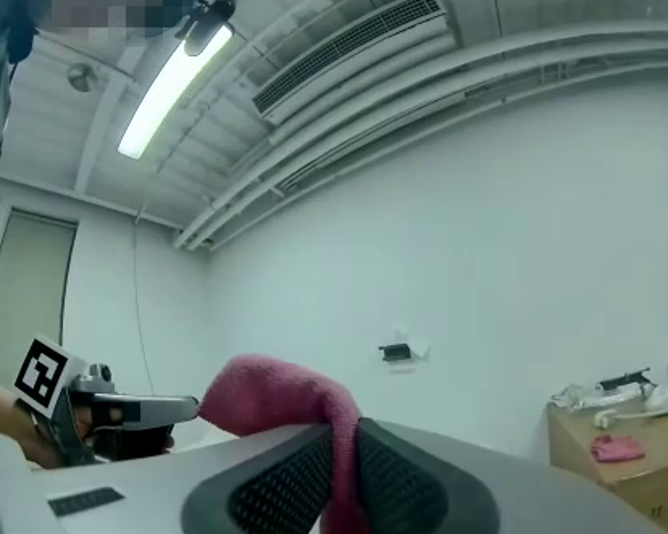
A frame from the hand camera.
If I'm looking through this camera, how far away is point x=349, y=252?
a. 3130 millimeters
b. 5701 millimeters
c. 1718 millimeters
c
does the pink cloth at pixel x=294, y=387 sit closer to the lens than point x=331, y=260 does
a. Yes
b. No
a
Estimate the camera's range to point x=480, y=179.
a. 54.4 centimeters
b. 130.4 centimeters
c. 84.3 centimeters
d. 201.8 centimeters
b
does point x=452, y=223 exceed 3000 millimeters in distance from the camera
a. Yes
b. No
b
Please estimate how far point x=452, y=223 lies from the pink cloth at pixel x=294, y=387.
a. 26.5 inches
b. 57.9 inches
b
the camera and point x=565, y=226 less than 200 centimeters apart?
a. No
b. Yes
b
